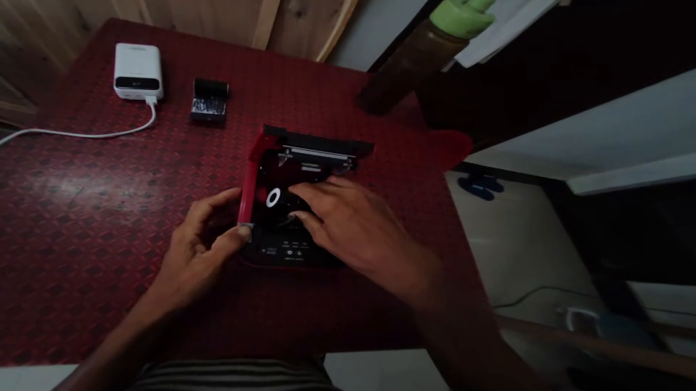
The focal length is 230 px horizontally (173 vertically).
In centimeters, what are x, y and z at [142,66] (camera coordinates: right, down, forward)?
(-32.0, -27.5, 27.4)

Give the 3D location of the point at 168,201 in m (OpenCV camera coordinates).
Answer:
(-0.242, 0.014, 0.263)

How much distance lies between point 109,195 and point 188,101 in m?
0.247

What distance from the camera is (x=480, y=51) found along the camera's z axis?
0.735 meters

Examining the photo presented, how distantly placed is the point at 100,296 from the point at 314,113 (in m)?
0.500

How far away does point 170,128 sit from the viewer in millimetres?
298

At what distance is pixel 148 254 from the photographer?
23.3 cm

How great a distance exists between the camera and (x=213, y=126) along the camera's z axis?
33.7 cm

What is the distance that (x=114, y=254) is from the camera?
212 mm

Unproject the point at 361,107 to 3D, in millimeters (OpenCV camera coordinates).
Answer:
(24, -254, 528)

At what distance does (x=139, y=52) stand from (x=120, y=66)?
0.051 m

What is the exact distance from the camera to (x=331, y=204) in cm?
20.3

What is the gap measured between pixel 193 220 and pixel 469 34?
0.505 metres

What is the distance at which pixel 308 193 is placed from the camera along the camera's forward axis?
0.221 meters

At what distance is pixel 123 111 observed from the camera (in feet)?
0.870

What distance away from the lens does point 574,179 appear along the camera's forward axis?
233.9cm

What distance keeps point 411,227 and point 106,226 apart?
46.2 centimetres
